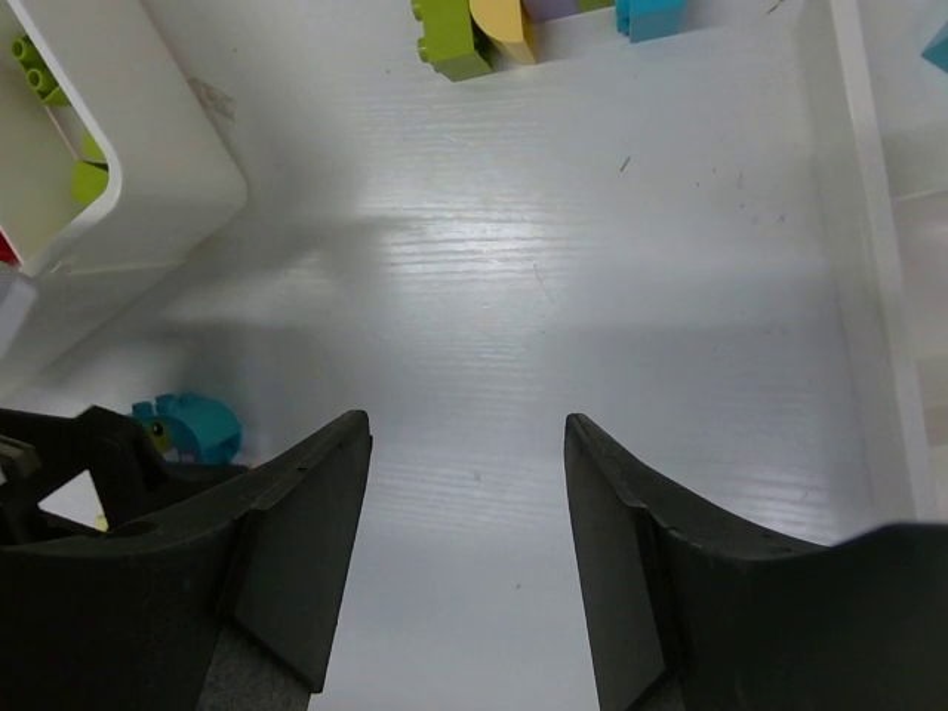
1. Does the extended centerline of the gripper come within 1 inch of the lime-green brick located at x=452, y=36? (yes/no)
no
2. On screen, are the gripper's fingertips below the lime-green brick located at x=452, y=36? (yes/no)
yes
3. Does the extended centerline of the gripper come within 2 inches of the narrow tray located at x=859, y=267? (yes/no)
no
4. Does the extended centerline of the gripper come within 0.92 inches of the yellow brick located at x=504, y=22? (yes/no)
no
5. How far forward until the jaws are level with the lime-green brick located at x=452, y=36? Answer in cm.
15.4 centimetres
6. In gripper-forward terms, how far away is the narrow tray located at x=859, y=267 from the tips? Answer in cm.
6.8 centimetres
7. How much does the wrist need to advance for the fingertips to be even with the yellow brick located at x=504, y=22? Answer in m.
0.152 metres
